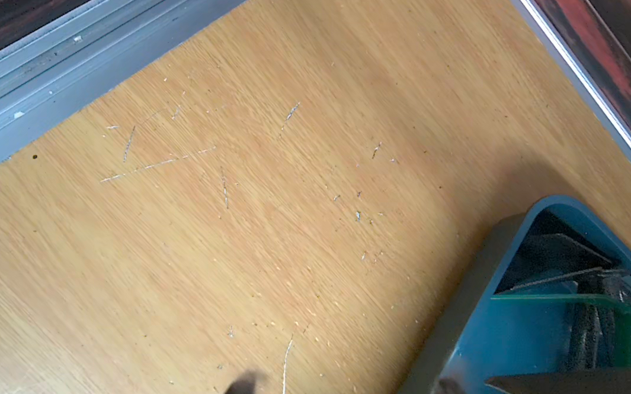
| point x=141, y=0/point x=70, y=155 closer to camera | point x=70, y=155 |
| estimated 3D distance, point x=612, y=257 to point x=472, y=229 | 12.1 centimetres |
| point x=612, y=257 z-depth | 35.3 centimetres |
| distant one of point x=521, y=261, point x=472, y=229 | point x=472, y=229 |
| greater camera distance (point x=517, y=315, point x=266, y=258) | point x=517, y=315 |
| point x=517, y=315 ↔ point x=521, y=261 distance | 8.1 centimetres |
